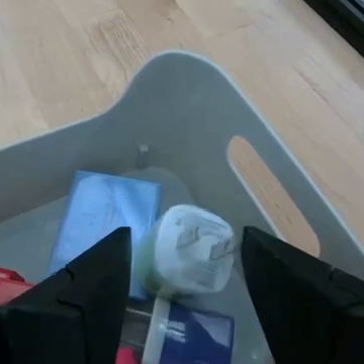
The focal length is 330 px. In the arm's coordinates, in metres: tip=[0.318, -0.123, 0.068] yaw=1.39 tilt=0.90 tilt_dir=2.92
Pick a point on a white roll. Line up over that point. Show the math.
White roll: at (193, 246)
Where the gripper would land: (185, 240)
Gap right in the picture ~ 0.003 m
Gap up in the picture ~ -0.001 m
Picture right, in the arm's axes = (cos(yaw), sin(yaw)) = (cos(1.39), sin(1.39)) = (0.180, 0.984)
Picture up, in the arm's axes = (-sin(yaw), cos(yaw)) = (-0.984, 0.180)
Move = gap right * picture right + gap up * picture up = 0.003 * (0.180, 0.984) + (-0.001) * (-0.984, 0.180) = (0.002, 0.003) m
Goal = tip + move = (0.318, -0.123) + (0.002, 0.003) = (0.320, -0.120) m
Length of the move = sqrt(0.002**2 + 0.003**2) = 0.004 m
Lined up before moving (within 0.02 m)? 0.004 < 0.02, so yes
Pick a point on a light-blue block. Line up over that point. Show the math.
Light-blue block: at (103, 216)
Where the gripper would land: (185, 240)
Gap right in the picture ~ -0.032 m
Gap up in the picture ~ 0.025 m
Picture right, in the arm's axes = (cos(yaw), sin(yaw)) = (cos(1.39), sin(1.39)) = (0.180, 0.984)
Picture up, in the arm's axes = (-sin(yaw), cos(yaw)) = (-0.984, 0.180)
Move = gap right * picture right + gap up * picture up = -0.032 * (0.180, 0.984) + 0.025 * (-0.984, 0.180) = (-0.030, -0.027) m
Goal = tip + move = (0.318, -0.123) + (-0.030, -0.027) = (0.288, -0.150) m
Length of the move = sqrt((-0.030)**2 + (-0.027)**2) = 0.040 m
Lined up before moving (within 0.02 m)? 0.040 >= 0.02, so no
